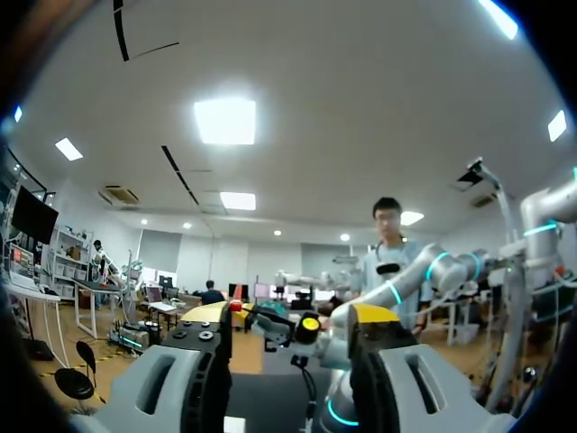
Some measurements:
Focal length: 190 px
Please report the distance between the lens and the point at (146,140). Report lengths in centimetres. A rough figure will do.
166 centimetres.
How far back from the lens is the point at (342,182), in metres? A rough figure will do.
2.77 metres.
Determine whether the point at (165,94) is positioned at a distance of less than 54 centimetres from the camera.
No.
